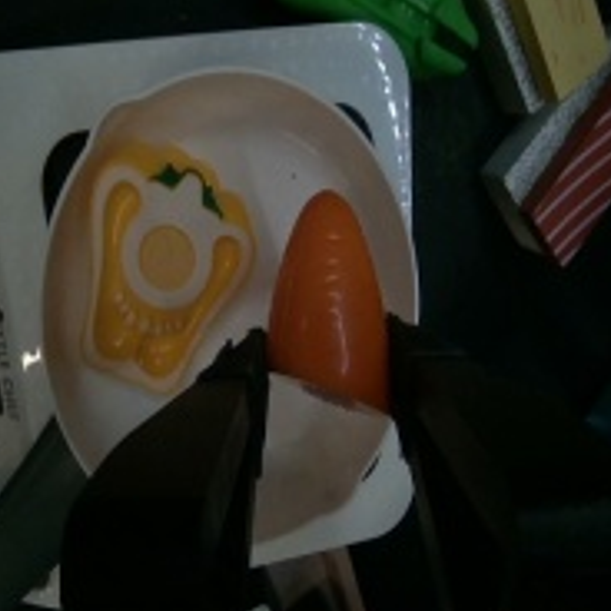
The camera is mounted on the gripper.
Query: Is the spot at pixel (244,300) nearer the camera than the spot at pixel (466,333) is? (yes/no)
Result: Yes
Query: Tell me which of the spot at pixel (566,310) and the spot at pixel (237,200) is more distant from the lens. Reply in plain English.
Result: The spot at pixel (566,310), by depth.
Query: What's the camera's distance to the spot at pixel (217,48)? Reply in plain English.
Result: Close to 181 mm.
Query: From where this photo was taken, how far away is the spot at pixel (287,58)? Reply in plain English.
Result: I'd estimate 183 mm.
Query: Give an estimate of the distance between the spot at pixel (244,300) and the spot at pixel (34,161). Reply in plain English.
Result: They're about 81 mm apart.
